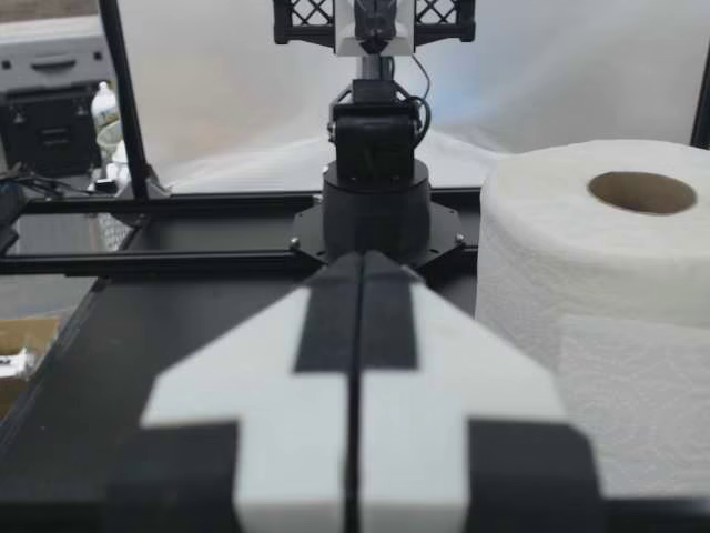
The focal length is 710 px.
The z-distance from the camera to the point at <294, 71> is 38.7 inches.
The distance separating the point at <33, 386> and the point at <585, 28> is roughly 31.8 inches.
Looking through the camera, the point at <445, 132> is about 41.2 inches away.
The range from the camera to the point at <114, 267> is 32.2 inches.
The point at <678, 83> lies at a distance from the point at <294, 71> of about 20.9 inches.
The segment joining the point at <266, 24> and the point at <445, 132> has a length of 11.8 inches.
